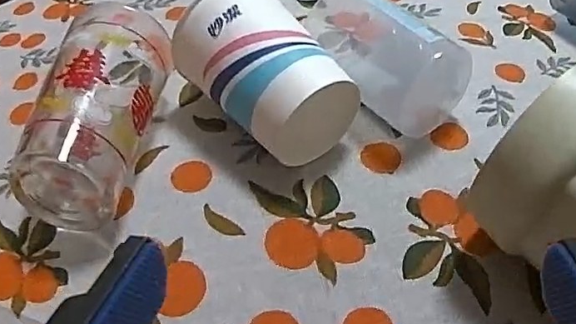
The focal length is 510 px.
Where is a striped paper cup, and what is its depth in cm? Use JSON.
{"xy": [237, 43], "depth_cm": 23.6}
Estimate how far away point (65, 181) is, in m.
0.185
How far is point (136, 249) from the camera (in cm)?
10.4
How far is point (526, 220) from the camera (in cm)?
17.4
